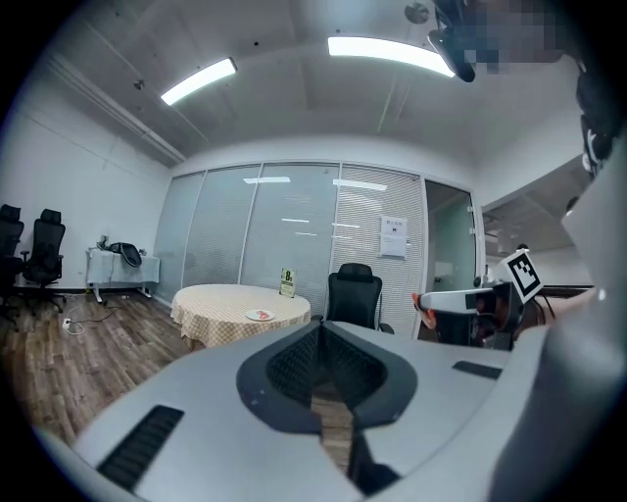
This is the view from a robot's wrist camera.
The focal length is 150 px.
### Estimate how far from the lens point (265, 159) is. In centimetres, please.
I'd say 190cm.

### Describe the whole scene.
A gripper is in the foreground of an office-like room with a wood-look floor and bright ceiling lights. Beyond it are a round table with a checked tablecloth and a plate on it, and several black office chairs. Glass partitions line the back, and another cloth-covered table stands on the left.

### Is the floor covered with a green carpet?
No, the floor has a brown wood-look surface.

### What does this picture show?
It shows a wide-angle view past a gripper into a room with a cloth-covered round table, black office chairs and glass partitions.

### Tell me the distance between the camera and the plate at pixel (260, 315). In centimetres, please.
Roughly 73cm.

